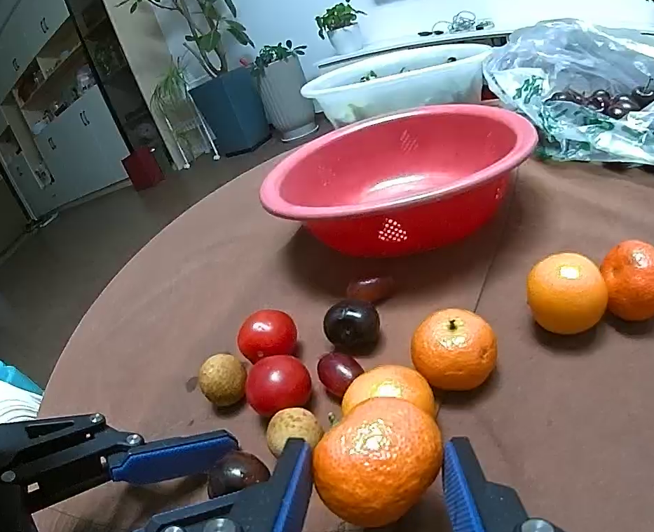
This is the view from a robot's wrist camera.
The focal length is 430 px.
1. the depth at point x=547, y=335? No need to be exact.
~19 cm
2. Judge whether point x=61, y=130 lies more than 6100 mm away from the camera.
no
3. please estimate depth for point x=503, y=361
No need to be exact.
~18 cm
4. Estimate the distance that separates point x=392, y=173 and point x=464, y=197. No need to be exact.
~15 cm
